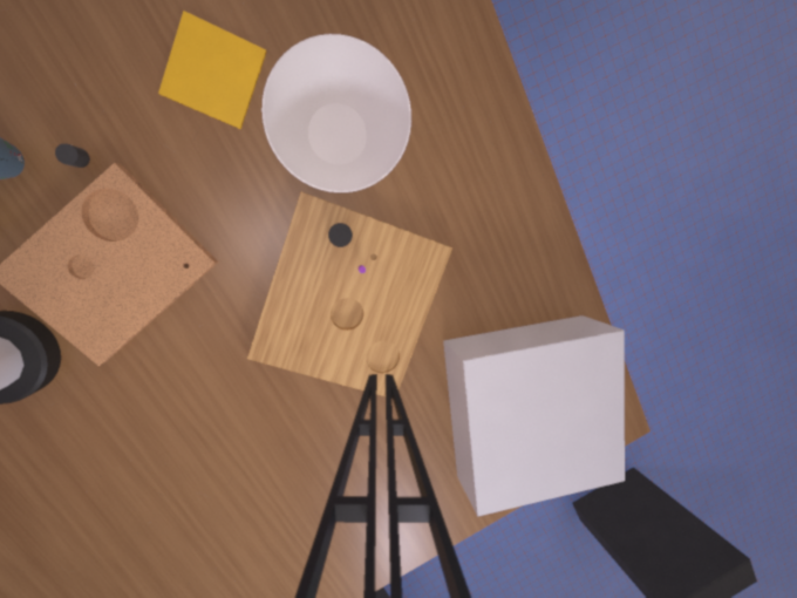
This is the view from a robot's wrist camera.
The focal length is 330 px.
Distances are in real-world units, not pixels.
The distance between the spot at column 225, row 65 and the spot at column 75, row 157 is 16 centimeters.
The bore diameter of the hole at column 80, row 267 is 2 centimeters.
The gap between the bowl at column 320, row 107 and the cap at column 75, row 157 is 18 centimeters.
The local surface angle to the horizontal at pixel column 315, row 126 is 1 degree.
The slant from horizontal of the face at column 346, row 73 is 58 degrees.
